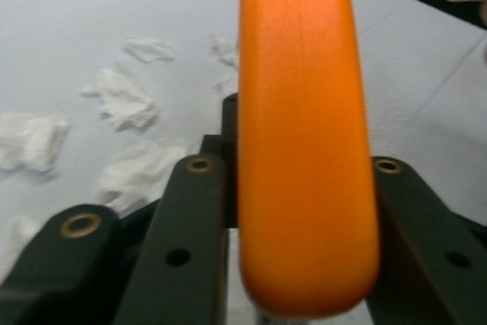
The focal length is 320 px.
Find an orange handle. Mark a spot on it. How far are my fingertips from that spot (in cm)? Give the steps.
Where the fingertips would meet: pixel (268, 135), depth ≈ 10.8 cm
Orange handle: pixel (309, 248), depth ≈ 6.1 cm
Forward = object depth − fingertip depth = 6.1 − 10.8 = -4.7 cm
Right of the fingertips ≈ 0.6 cm
Down from the fingertips ≈ 2.4 cm
Distance = √(forward² + right² + down²) = √((-4.7)² + 0.6² + 2.4²) = 5.3 cm
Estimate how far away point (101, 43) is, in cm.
25.6
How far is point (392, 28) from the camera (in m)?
0.34
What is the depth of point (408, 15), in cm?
36.3
